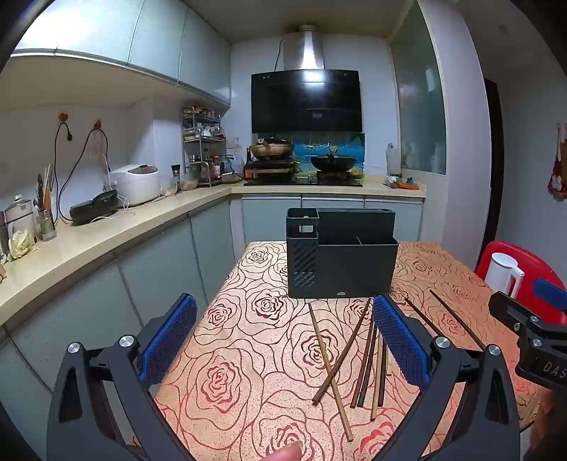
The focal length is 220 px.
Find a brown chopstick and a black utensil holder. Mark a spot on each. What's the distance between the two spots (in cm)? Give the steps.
Brown chopstick: at (321, 391), depth ~ 21.1 cm
Black utensil holder: at (341, 253), depth ~ 37.7 cm
Gap in the image plane ~ 16.5 cm
Depth gap = 37.7 - 21.1 = 16.6 cm
Total distance = sqrt(gap in the image plane**2 + depth gap**2) = sqrt(16.5**2 + 16.6**2) = 23.4 cm
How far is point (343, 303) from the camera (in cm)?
39.1
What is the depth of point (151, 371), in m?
0.059
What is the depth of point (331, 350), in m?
0.286
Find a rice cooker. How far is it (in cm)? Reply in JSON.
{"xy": [136, 183], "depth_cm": 88.3}
